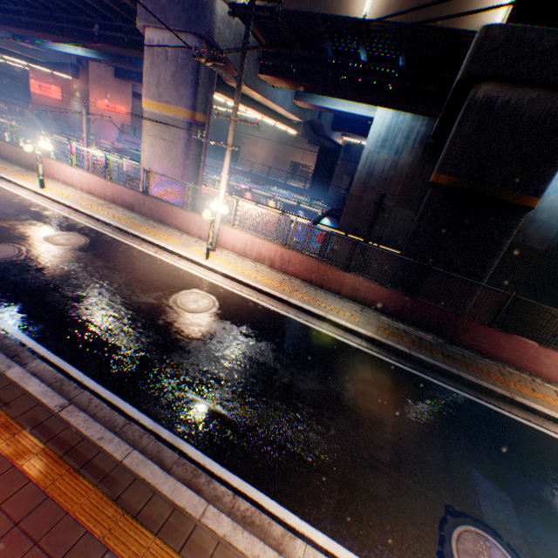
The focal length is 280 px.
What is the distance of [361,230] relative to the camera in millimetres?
20609

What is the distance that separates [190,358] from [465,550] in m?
5.77

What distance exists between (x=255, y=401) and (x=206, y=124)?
1335 centimetres

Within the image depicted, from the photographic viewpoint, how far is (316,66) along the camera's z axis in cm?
1397

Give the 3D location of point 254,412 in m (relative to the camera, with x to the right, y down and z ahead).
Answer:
(-0.49, 2.64, 5.50)

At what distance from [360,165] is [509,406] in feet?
53.7

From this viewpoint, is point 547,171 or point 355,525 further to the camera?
point 547,171

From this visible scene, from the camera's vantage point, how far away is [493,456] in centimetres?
597

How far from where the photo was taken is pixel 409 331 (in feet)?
31.8

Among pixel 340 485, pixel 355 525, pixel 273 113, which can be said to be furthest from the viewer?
pixel 273 113

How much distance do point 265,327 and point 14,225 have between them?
9.96m

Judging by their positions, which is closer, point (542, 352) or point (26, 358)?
point (26, 358)

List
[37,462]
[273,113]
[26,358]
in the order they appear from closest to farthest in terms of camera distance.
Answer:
[37,462]
[26,358]
[273,113]

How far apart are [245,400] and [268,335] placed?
2388 mm

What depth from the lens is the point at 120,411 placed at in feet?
16.0

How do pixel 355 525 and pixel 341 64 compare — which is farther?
pixel 341 64

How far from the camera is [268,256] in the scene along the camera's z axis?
11633mm

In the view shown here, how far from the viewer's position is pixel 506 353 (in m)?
9.16

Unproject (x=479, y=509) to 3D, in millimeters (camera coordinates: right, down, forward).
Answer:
(3479, 4010, 4852)

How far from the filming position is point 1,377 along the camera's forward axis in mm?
4664

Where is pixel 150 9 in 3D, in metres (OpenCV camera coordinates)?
(-5.57, -11.69, 12.09)

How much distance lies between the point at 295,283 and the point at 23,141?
128 ft

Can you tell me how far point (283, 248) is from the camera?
11.3 meters
